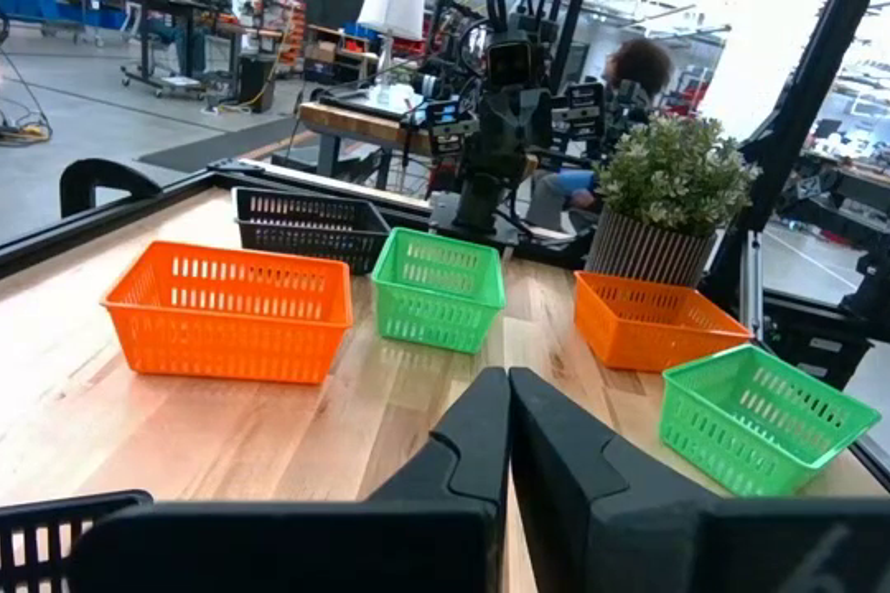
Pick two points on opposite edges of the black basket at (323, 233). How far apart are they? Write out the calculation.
True span ≈ 16.5 cm
Opposite edges: (238, 217), (383, 241)
Span in the image = √((383 - 238)² + (241 - 217)²) = 147 px
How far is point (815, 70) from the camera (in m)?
0.645
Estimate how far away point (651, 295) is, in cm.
59.2
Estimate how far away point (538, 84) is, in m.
0.607
